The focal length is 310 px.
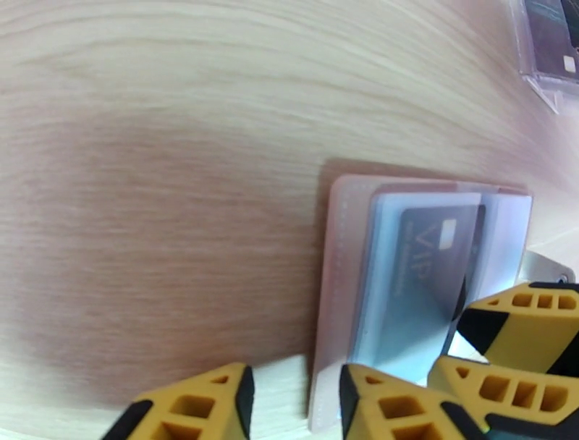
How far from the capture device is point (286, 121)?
7.7 cm

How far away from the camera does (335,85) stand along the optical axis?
0.261ft

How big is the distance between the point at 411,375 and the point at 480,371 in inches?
1.96

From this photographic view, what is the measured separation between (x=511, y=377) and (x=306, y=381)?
76 millimetres

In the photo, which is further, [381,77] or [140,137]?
[381,77]

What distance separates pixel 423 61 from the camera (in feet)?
0.296

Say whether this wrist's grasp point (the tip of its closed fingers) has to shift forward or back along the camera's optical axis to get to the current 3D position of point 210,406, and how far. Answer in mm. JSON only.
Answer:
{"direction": "back", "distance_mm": 21}

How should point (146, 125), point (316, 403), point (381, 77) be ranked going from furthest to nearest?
point (316, 403) → point (381, 77) → point (146, 125)

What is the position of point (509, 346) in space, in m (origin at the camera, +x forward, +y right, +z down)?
(0.098, 0.096, 0.053)

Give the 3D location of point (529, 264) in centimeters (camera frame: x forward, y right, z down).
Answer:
(16.5, 17.2, 2.8)

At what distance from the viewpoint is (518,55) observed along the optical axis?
11.9 centimetres

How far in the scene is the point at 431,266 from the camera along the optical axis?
0.345ft

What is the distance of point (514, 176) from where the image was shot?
13.6 centimetres

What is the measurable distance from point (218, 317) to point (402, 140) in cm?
8.1

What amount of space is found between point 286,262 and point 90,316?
0.060m

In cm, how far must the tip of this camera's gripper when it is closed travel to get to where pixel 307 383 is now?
2.0

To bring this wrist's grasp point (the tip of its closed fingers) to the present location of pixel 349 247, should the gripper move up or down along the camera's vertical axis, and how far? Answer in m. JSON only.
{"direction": "up", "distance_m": 0.042}

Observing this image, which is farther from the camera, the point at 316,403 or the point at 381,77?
the point at 316,403

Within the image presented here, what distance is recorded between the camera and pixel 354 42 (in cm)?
7.8

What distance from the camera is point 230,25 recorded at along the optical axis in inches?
2.50

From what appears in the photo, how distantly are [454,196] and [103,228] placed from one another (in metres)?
0.116

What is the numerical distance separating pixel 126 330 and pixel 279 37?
0.091 meters

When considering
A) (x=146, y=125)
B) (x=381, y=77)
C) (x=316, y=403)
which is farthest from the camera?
(x=316, y=403)

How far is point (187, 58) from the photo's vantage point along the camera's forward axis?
0.204ft

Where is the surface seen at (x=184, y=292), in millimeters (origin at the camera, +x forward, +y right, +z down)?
(77, -29, 18)

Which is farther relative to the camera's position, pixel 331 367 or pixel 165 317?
pixel 331 367

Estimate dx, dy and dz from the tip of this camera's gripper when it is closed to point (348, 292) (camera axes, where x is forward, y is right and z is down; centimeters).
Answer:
(0.3, 1.6, -2.7)
